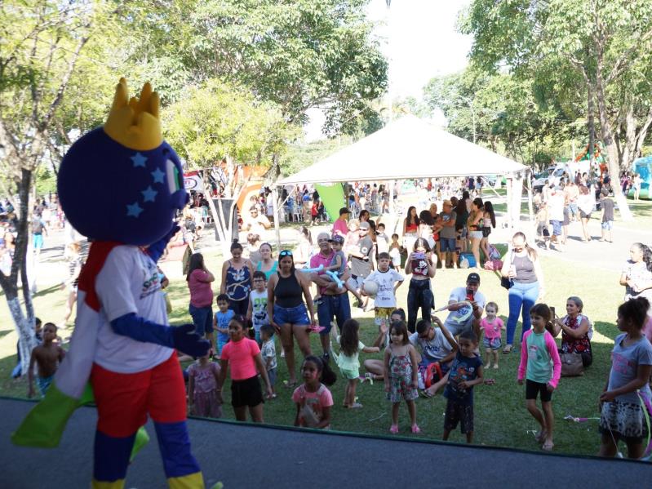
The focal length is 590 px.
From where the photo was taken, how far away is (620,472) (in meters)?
3.29

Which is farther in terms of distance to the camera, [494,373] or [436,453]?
[494,373]

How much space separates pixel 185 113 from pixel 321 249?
8.73 meters

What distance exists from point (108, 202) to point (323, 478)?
6.46 feet

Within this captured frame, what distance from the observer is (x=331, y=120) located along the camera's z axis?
90.1 ft

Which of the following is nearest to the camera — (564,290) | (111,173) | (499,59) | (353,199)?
(111,173)

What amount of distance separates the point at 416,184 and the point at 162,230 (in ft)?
146

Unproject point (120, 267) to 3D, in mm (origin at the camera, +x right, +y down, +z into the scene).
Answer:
(-1059, 118, 3052)

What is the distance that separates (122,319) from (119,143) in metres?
0.93

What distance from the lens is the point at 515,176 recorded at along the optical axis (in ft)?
43.6

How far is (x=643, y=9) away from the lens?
17.7 m

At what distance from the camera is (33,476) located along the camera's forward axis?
3.66 m

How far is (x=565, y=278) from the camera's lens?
12132 mm

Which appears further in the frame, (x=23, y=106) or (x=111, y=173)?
(x=23, y=106)

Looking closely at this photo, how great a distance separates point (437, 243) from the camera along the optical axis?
14.3m

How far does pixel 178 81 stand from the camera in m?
21.4

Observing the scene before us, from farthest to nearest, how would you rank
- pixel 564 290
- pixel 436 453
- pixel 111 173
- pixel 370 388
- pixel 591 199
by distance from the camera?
pixel 591 199
pixel 564 290
pixel 370 388
pixel 436 453
pixel 111 173

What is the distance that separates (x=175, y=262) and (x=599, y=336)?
1100cm

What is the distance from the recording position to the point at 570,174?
127 ft

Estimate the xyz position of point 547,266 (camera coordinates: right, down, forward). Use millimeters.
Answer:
(5201, 516, 13612)

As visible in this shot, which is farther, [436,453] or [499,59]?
[499,59]

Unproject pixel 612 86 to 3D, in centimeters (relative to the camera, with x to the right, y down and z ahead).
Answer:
(1556, -856, 3148)

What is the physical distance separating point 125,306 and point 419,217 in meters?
11.6
